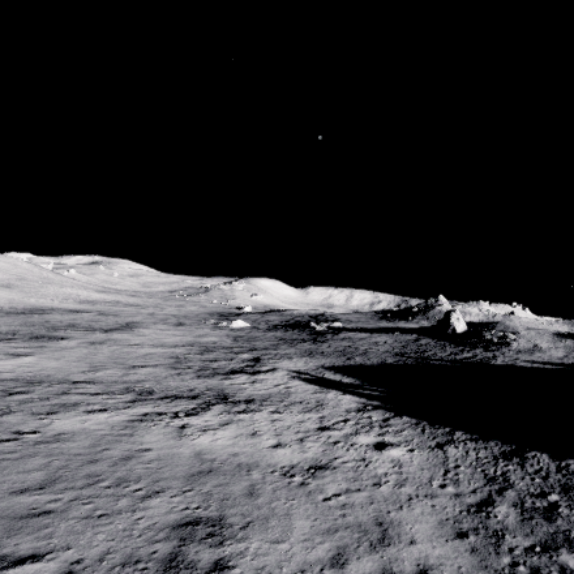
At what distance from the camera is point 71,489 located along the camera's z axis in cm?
1273

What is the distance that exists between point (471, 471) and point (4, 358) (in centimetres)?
2888

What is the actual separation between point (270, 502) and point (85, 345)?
29.6 metres

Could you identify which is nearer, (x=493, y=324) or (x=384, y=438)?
(x=384, y=438)

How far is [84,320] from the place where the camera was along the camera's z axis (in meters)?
55.9

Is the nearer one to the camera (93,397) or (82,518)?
(82,518)

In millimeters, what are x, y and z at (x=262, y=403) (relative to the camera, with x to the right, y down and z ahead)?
(-1421, 6958, 25193)

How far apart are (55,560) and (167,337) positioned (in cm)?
4095

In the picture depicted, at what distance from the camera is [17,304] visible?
6355cm

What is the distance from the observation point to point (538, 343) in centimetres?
5088

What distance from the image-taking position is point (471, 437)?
21715 mm

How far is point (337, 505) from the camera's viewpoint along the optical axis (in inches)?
543

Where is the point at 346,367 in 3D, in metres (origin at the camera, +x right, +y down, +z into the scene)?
(5.57, 7.53, 39.41)

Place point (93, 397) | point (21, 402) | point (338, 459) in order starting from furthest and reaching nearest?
point (93, 397), point (21, 402), point (338, 459)

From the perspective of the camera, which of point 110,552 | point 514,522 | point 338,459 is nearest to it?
point 110,552

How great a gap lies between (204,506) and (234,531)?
1494 millimetres

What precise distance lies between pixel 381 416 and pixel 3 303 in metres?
60.6

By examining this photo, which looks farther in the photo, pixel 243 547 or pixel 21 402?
pixel 21 402

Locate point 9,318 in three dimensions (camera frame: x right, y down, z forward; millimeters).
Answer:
(-31538, 3680, 47982)

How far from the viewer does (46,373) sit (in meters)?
25.8

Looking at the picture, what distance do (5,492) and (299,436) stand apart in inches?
462

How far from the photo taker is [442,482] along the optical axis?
16.5 metres

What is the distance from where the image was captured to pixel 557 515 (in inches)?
567
